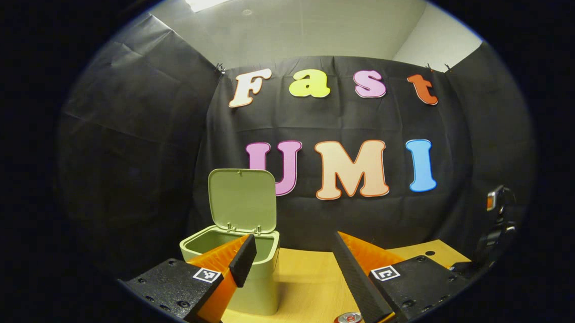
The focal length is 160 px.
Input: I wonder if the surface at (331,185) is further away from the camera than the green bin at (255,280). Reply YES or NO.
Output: YES.
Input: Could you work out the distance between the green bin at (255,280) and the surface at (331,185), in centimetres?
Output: 58.8 centimetres.
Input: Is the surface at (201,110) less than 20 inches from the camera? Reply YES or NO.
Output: NO.
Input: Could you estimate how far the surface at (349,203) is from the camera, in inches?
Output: 27.5 inches.
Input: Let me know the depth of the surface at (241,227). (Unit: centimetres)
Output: 42.5 centimetres.
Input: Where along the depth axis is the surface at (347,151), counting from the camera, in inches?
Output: 28.7 inches.
